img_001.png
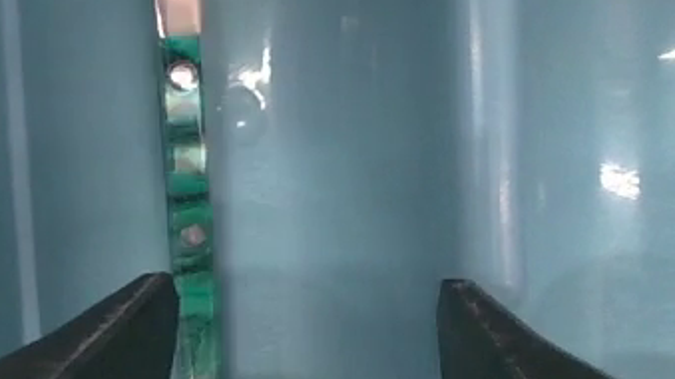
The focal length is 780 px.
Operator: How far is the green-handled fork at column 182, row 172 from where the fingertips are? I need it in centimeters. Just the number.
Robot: 8.5
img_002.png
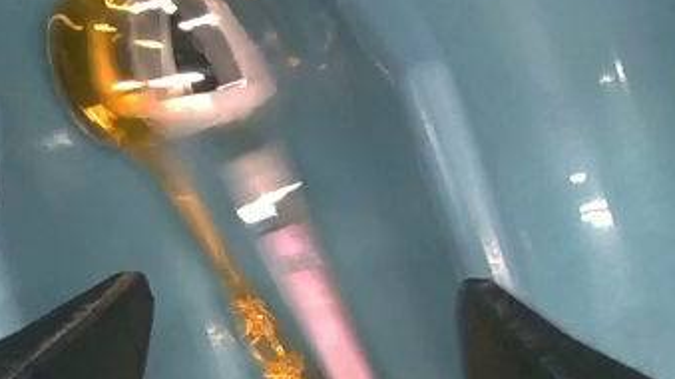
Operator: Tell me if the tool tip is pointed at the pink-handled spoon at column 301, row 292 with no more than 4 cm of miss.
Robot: no
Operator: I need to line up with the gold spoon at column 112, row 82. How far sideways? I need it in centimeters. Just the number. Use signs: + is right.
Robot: -6.2
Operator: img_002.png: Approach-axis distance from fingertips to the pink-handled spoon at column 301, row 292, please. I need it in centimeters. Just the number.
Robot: 5.7
